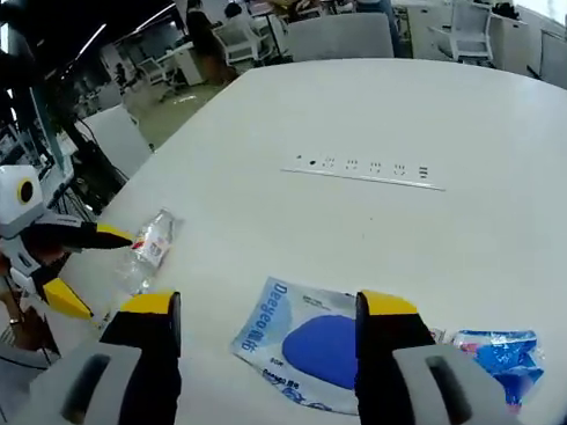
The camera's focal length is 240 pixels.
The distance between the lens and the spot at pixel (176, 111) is 121.2 inches.
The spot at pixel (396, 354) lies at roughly 2.7 inches from the camera.
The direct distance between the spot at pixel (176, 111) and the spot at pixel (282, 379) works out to 143.0 inches.
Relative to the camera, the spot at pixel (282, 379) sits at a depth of 8.6 inches.
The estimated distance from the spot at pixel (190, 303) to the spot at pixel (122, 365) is 11.7 inches.
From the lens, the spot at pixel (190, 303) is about 12.4 inches away.
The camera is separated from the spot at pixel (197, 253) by 14.6 inches.
